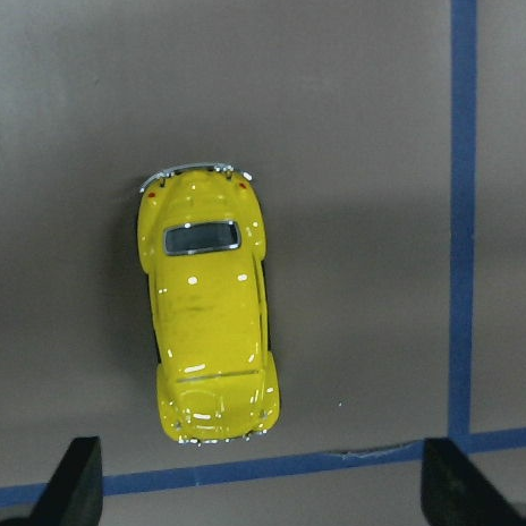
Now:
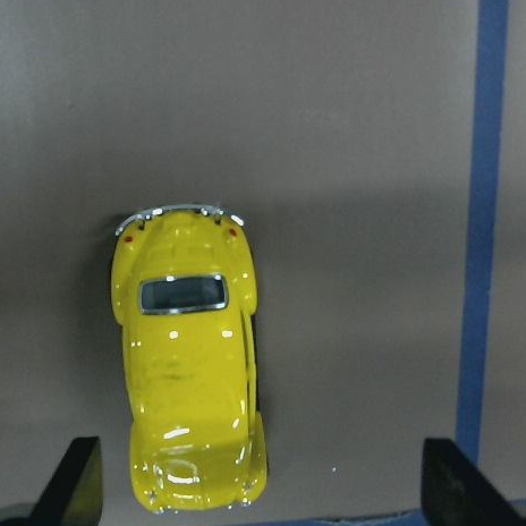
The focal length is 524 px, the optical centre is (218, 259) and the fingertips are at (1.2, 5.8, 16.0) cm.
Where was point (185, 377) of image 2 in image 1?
[206, 308]
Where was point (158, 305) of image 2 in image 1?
[180, 249]
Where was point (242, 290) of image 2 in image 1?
[252, 238]
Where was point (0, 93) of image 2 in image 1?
[35, 72]
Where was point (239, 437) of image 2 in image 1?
[254, 369]
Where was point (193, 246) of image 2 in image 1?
[208, 198]
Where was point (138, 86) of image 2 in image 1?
[156, 62]
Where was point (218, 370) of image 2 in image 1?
[234, 302]
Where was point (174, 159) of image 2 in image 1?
[189, 124]
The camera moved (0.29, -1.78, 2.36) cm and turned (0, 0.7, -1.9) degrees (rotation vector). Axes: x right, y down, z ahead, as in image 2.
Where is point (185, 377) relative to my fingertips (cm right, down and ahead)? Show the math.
Match in image 1: (206, 308)
Lens distortion: small
Corrected for the turn = (206, 308) rotated by (0, -0.7, 1.9) degrees = (198, 307)
Disparity in y = 307 - 377 = -70 px
Pixels from centre = 307 - 259 = 48 px
Depth = (focal length * move down - pixels from centre * move ahead) / disparity = (524 * (-1.78) - 48 * 2.36) / (-70) = (-932.72 - 113.28) / (-70) = -1046 / (-70) = 14.9 cm
Right of the camera = (x - centre x) * depth / focal length = (185 - 218) * 14.9 / 524 = -0.9 cm
Down from the camera = (y - centre y) * depth / focal length = (377 - 259) * 14.9 / 524 = 3.4 cm
From the fingertips = (right, down, depth) - fingertips = (-0.9, 3.4, 14.9) - (1.2, 5.8, 16.0) = (-2.1, -2.4, -1.1) cm
Between the fingers? no
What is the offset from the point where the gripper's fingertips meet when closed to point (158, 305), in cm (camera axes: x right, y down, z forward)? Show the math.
Match in image 1: (180, 249)
Lens distortion: small
Corrected for the turn = (180, 249) rotated by (0, -0.7, 1.9) degrees = (174, 248)
Disparity in y = 248 - 305 = -57 px
Pixels from centre = 248 - 259 = -11 px
Depth = (focal length * move down - pixels from centre * move ahead) / disparity = (524 * (-1.78) - (-11) * 2.36) / (-57) = (-932.72 - (-25.96)) / (-57) = -906.76 / (-57) = 15.9 cm
Right of the camera = (x - centre x) * depth / focal length = (158 - 218) * 15.9 / 524 = -1.8 cm
Down from the camera = (y - centre y) * depth / focal length = (305 - 259) * 15.9 / 524 = 1.4 cm
From the fingertips = (right, down, depth) - fingertips = (-1.8, 1.4, 15.9) - (1.2, 5.8, 16.0) = (-3.0, -4.4, -0.1) cm
Between the fingers? no
